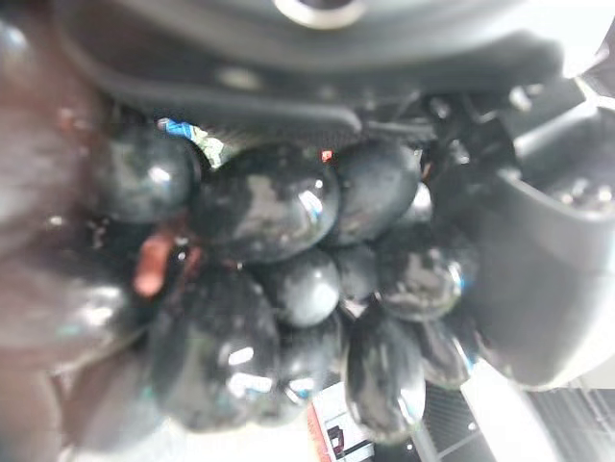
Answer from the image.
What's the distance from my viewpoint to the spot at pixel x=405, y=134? approximately 6.8 cm
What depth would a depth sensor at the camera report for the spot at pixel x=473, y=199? approximately 7.2 cm
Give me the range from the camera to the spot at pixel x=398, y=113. approximately 6.3 cm
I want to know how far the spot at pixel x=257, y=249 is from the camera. approximately 6.4 cm
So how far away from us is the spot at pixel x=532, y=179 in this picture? approximately 6.6 cm
